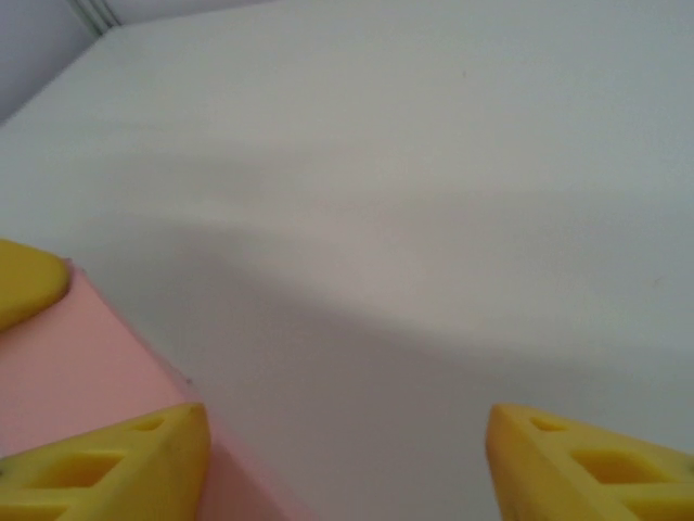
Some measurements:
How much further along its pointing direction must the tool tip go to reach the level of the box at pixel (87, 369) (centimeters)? 2.3 cm
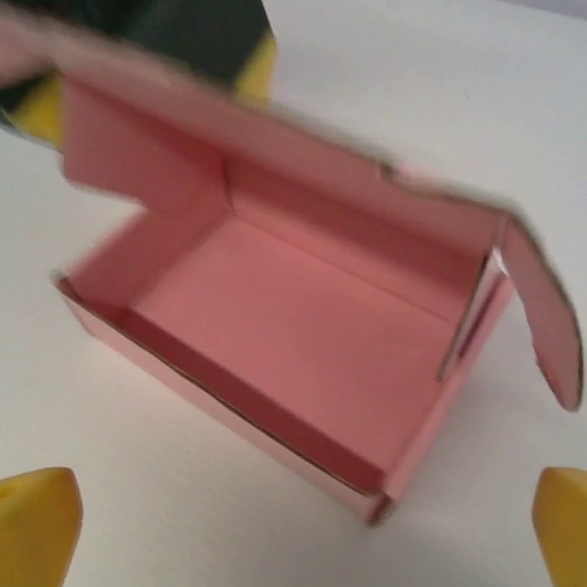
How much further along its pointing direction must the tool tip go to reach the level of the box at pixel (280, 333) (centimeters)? 12.9 cm
